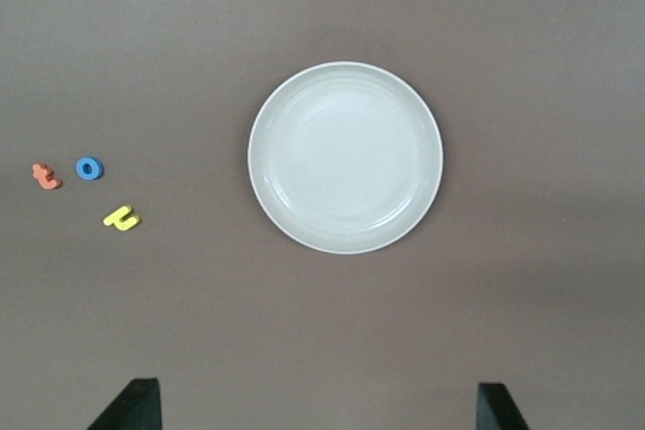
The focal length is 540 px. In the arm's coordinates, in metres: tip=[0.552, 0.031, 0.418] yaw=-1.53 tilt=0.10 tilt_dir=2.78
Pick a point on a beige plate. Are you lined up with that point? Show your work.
Beige plate: at (344, 156)
Going straight down, the gripper lands at: (360, 172)
Error right in the picture: about -0.017 m
Error up in the picture: about 0.018 m
Picture right, in the arm's axes = (cos(yaw), sin(yaw)) = (cos(-1.53), sin(-1.53)) = (0.041, -0.999)
Picture up, in the arm's axes = (-sin(yaw), cos(yaw)) = (0.999, 0.041)
Move = error right * picture right + error up * picture up = -0.017 * (0.041, -0.999) + 0.018 * (0.999, 0.041) = (0.017, 0.018) m
Target = tip + move = (0.552, 0.031) + (0.017, 0.018) = (0.569, 0.049) m
Distance to move = sqrt(0.017^2 + 0.018^2) = 0.025 m
Lined up (within 0.02 m)? 0.025 >= 0.02, so no
